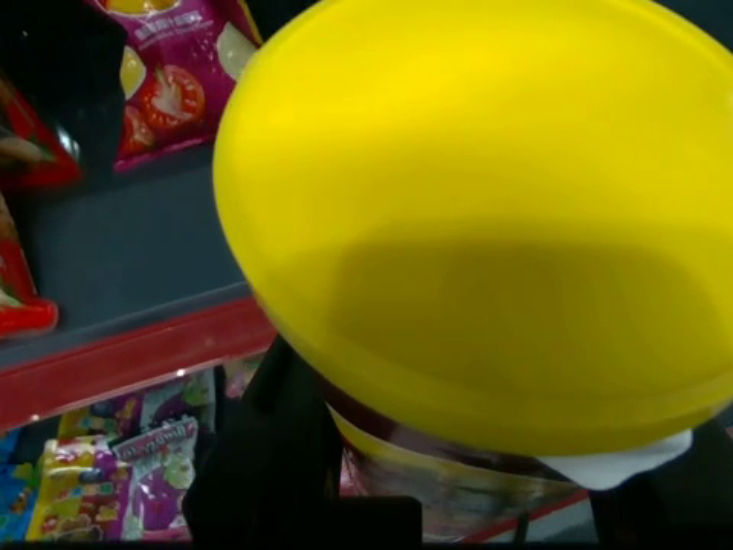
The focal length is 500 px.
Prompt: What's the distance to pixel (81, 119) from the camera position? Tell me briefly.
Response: Measured from the camera, pixel (81, 119) is 0.463 m away.

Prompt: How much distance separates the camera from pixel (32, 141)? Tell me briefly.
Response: Pixel (32, 141) is at a depth of 0.421 m.

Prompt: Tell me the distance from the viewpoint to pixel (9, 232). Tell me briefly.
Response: Along the camera's viewing axis, pixel (9, 232) is 0.356 m out.

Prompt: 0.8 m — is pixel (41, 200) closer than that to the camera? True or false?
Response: true

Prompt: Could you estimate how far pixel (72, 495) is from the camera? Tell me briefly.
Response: The depth of pixel (72, 495) is 0.682 m.

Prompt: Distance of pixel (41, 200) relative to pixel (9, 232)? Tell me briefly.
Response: From pixel (9, 232) to pixel (41, 200) it is 0.073 m.

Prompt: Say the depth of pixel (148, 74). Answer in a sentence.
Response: The distance from the camera to pixel (148, 74) comes out to 0.396 m.

